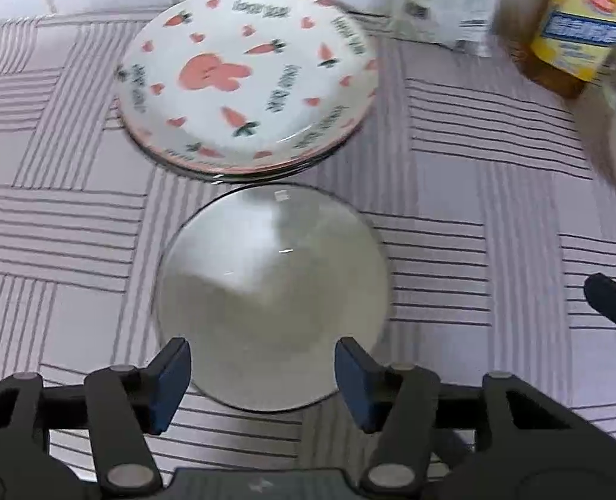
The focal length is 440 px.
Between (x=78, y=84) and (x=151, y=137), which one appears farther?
(x=78, y=84)

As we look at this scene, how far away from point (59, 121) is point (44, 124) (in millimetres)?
15

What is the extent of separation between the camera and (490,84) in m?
0.38

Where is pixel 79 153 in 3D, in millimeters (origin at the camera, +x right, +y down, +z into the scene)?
(-185, -80, 326)

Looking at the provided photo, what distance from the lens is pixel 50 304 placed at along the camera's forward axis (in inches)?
11.00

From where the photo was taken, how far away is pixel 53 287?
28.4 centimetres

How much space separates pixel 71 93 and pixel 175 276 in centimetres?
23.5

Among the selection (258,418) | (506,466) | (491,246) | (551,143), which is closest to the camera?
(506,466)

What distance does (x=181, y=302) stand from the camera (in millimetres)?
245

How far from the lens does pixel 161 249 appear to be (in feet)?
0.99

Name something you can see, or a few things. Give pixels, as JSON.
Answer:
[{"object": "grey black-rimmed ceramic bowl", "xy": [274, 293]}]

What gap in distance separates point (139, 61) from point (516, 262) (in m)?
0.34

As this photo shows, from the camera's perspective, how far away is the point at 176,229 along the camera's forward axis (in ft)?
1.01

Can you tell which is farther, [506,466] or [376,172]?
[376,172]

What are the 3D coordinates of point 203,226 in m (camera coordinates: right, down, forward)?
(-0.060, -0.014, 0.253)

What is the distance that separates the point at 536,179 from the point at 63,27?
19.26 inches

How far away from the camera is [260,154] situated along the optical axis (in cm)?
30.8

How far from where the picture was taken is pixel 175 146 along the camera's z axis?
29.6 centimetres
